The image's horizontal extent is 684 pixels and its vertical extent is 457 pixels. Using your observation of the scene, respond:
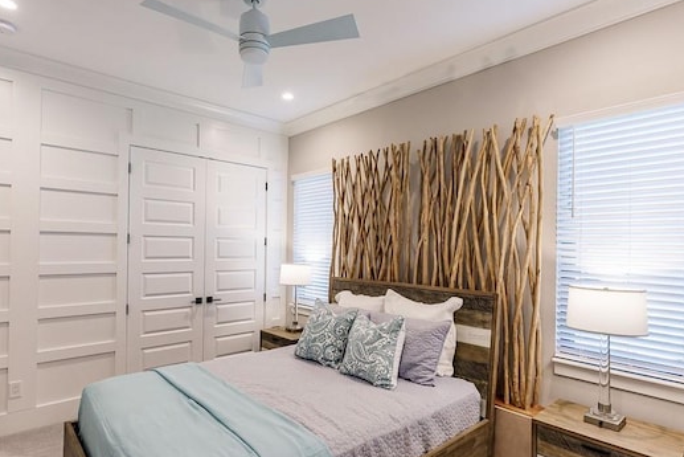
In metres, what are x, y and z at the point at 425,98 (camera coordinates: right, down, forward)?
(0.68, -1.07, 3.43)

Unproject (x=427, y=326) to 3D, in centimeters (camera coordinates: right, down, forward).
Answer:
(56, 65, 266)

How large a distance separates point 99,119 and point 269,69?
5.12 ft

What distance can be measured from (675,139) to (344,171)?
247 centimetres

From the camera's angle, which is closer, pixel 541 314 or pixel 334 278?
pixel 541 314

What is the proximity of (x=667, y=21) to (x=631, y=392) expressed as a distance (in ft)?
6.71

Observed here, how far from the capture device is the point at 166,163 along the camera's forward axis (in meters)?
3.78

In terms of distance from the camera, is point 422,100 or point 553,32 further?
point 422,100

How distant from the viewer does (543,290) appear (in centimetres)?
268

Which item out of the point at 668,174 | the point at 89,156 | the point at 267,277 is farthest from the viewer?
the point at 267,277

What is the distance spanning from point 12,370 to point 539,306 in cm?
386

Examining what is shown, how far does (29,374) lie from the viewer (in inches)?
116

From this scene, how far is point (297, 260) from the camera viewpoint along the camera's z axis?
466 centimetres

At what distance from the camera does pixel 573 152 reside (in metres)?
2.62

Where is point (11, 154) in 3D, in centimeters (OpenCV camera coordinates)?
(-254, -57, 292)

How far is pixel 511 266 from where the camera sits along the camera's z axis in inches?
110

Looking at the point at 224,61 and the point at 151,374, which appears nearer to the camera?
the point at 151,374

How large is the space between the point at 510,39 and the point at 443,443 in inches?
103

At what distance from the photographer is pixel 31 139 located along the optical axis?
3.02 m

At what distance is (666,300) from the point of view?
2.27 meters

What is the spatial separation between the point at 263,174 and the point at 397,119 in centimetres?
172

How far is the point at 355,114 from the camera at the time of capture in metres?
4.03

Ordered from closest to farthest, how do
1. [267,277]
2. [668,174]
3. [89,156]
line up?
[668,174]
[89,156]
[267,277]
